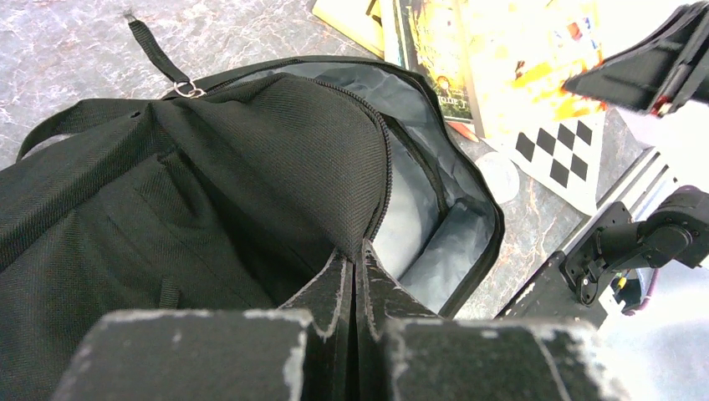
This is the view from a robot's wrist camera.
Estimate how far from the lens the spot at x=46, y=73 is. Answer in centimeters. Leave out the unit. 29.7
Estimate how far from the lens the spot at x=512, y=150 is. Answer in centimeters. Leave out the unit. 50.9
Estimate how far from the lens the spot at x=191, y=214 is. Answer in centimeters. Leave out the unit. 23.1
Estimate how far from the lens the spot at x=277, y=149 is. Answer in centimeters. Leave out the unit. 14.8
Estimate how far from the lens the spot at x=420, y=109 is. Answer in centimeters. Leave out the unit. 32.9
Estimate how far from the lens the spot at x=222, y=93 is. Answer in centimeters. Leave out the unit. 19.0
